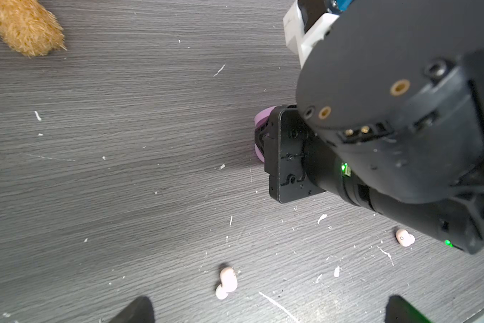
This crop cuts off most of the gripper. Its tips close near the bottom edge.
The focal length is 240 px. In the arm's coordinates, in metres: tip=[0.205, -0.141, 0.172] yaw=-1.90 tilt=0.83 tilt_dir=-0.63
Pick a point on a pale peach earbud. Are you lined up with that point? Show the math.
Pale peach earbud: at (226, 283)
Spot straight below the gripper: (214, 280)
Error right in the image ≈ 0.010 m
Error up in the image ≈ -0.002 m
Image right, in the arm's axes = (cos(yaw), sin(yaw)) = (cos(-1.90), sin(-1.90)) = (-0.323, -0.946)
Image up, in the arm's axes = (-sin(yaw), cos(yaw)) = (0.946, -0.323)
Move = error right × image right + error up × image up = 0.010 × (-0.323, -0.946) + (-0.002) × (0.946, -0.323) = (-0.005, -0.009) m
Goal = tip + move = (0.205, -0.141) + (-0.005, -0.009) = (0.200, -0.150) m
Distance to move = √((-0.005)² + (-0.009)²) = 0.010 m
Lined up (within 0.02 m)? 0.010 < 0.02, so yes
